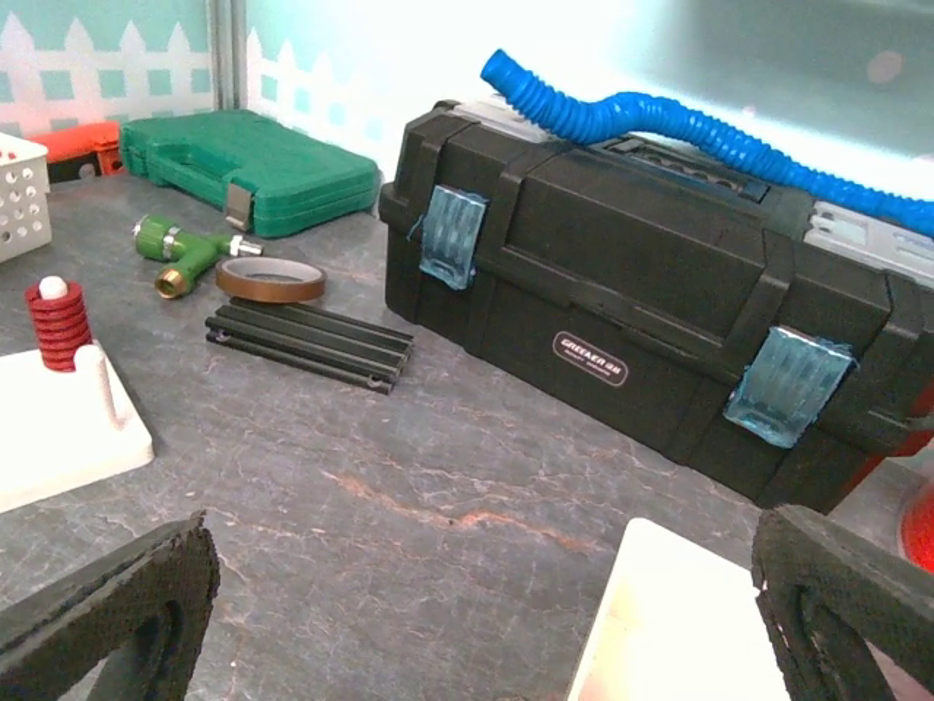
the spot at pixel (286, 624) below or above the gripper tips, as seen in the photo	below
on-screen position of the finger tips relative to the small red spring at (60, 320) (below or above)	below
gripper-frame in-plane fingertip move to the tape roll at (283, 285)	6.1 in left, 3.5 in down
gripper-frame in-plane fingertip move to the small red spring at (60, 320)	10.0 in left, 2.7 in down
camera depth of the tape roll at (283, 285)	18.2 in
